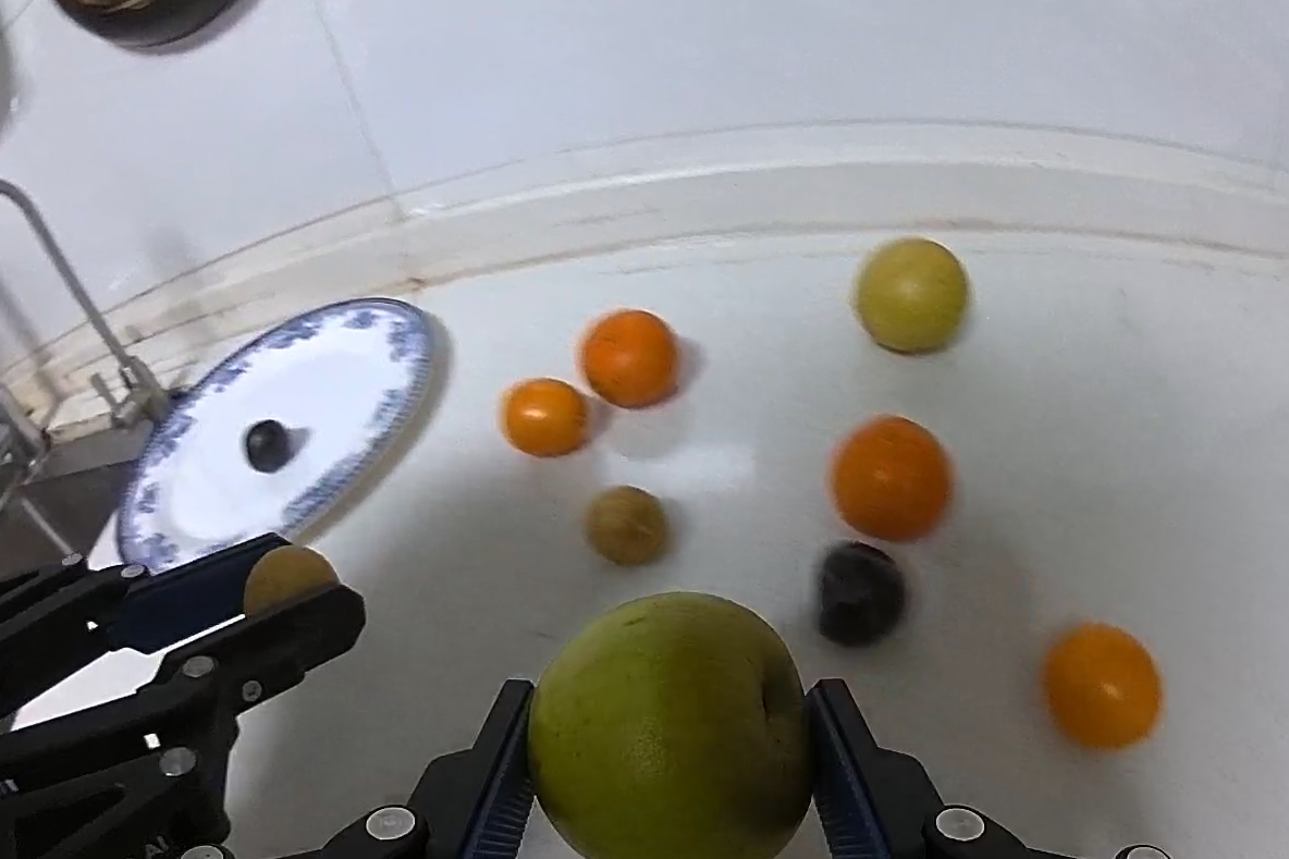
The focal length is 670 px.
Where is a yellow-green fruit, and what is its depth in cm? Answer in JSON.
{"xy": [911, 295], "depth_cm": 24.6}
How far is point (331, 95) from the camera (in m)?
0.307
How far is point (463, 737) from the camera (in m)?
0.194
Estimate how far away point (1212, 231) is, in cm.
29.8
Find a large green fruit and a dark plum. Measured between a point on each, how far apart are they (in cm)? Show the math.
Large green fruit: pixel (672, 741), depth ≈ 8.8 cm
Dark plum: pixel (860, 591), depth ≈ 17.9 cm
Difference across the image ≈ 5.2 cm
Depth difference = 17.9 - 8.8 = 9.1 cm
Distance = √(difference across the image² + depth difference²) = √(5.2² + 9.1²) = 10.5 cm
